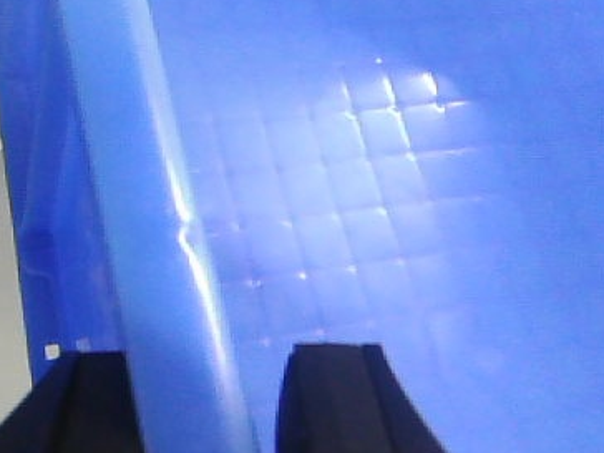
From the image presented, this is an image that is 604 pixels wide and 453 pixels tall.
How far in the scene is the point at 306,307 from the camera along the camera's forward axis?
0.303 meters

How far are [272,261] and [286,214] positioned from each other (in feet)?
0.070

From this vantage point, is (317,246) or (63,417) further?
(317,246)

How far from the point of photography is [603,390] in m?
0.329

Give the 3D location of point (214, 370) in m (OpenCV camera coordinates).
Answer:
(-0.011, 0.018, 0.103)

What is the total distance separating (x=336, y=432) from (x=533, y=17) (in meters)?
0.349

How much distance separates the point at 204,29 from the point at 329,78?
0.187ft

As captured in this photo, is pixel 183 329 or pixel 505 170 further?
pixel 505 170

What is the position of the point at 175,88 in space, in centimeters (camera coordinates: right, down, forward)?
(-5.0, -5.5, 31.9)

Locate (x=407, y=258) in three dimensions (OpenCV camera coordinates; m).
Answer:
(0.041, 0.012, 0.326)

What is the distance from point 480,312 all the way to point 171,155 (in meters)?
0.242

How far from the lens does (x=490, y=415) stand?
12.16 inches

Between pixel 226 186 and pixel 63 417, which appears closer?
pixel 63 417

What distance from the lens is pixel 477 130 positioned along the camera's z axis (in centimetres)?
36.1

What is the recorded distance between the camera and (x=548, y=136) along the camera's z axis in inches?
14.70

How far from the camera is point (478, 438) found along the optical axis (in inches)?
11.96

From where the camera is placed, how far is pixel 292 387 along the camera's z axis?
10.1cm

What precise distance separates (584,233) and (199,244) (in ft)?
0.936

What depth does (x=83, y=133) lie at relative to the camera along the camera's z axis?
0.336 ft

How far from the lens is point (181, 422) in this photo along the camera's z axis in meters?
0.097

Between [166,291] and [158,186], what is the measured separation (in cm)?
1.6
